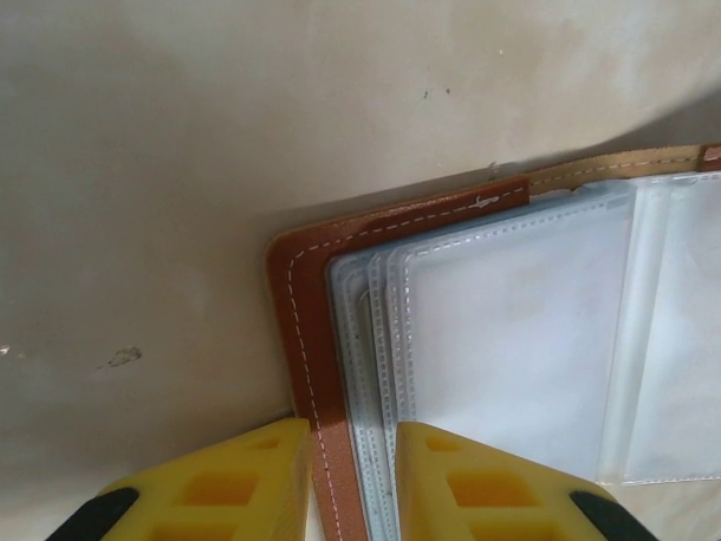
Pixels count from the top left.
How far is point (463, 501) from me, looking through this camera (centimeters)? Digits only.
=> 7.1
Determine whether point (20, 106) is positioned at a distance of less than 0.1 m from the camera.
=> yes
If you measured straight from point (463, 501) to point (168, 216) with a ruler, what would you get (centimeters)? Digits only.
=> 6.5
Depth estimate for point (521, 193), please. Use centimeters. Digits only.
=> 9.8
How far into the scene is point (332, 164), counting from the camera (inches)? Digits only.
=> 3.3
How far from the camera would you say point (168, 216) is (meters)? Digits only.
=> 0.076
